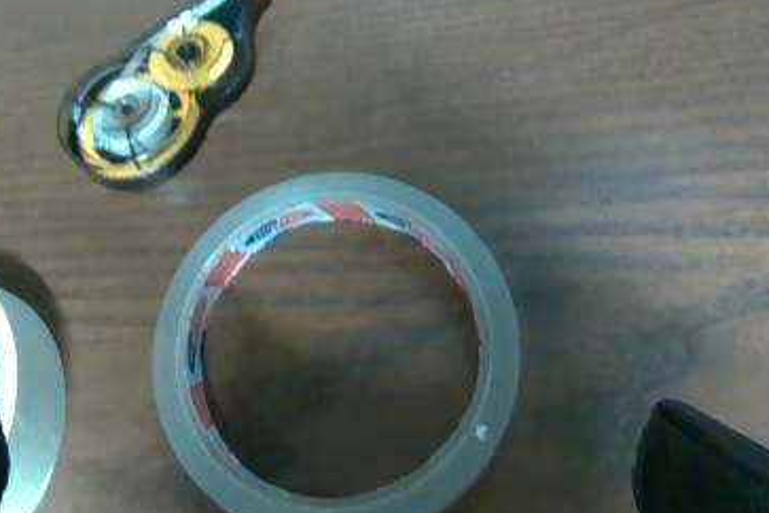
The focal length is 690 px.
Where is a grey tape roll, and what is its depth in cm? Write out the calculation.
Pixel: (340, 196)
Opposite edges: (153, 358), (517, 358)
Size in pixels = 517 - 153 = 364 px
True size ≈ 9.3 cm
Depth = focal length * true size / size in pixels = 690 * 9.3 / 364 = 17.6 cm
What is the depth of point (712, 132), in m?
0.19
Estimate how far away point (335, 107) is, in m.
0.22
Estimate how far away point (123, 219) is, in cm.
21.9
